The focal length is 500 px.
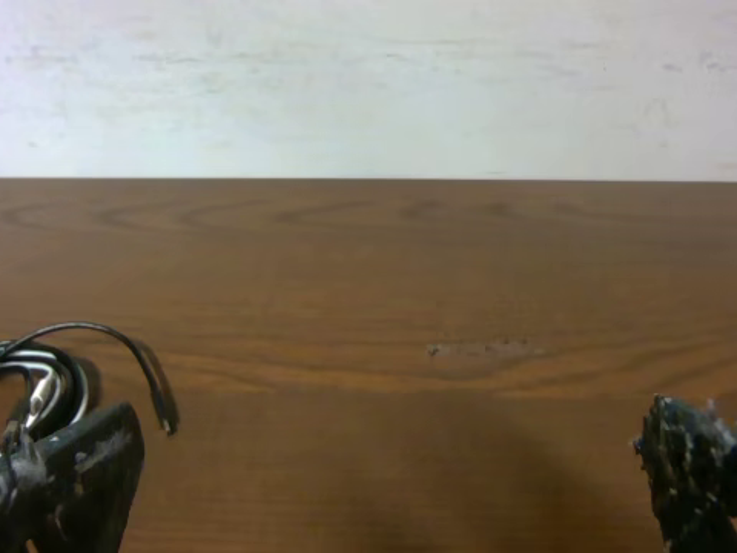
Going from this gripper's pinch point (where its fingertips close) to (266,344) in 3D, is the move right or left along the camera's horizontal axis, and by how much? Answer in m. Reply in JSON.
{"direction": "left", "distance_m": 0.077}

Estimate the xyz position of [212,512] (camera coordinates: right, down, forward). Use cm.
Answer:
(-8.1, 12.2, 26.0)

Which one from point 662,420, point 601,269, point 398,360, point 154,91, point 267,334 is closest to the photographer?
point 662,420

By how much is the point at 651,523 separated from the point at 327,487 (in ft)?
0.54

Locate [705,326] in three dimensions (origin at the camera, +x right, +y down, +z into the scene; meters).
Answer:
(0.254, 0.038, 0.366)

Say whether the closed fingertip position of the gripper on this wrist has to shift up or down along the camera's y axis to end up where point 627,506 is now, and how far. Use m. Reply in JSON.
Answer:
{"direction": "down", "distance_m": 0.084}

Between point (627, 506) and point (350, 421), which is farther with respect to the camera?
point (350, 421)

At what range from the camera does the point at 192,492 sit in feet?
0.88

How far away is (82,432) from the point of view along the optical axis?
84mm

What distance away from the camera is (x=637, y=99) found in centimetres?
54.0

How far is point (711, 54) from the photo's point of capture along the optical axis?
20.08 inches

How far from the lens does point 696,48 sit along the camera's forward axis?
50.8 cm

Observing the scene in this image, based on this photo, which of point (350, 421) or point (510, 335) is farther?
point (510, 335)

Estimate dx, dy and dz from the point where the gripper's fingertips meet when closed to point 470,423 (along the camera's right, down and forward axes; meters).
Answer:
(0.060, 0.055, 0.206)

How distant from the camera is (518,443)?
28.7 centimetres

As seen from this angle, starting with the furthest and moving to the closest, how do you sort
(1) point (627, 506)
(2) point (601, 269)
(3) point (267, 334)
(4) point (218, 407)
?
(2) point (601, 269) → (3) point (267, 334) → (4) point (218, 407) → (1) point (627, 506)

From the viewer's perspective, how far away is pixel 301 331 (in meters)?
0.38

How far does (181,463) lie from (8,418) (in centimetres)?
11.9

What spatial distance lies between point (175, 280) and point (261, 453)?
210 millimetres

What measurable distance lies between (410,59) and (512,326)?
32.3 cm

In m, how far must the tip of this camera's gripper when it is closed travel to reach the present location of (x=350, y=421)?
0.22

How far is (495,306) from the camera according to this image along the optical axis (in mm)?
394

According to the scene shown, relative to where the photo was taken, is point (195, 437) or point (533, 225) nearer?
point (195, 437)

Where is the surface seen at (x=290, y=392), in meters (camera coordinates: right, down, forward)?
(-0.050, 0.075, 0.327)

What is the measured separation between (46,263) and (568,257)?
0.48 metres

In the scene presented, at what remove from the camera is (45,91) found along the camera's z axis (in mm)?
584

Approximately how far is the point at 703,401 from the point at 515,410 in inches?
4.74
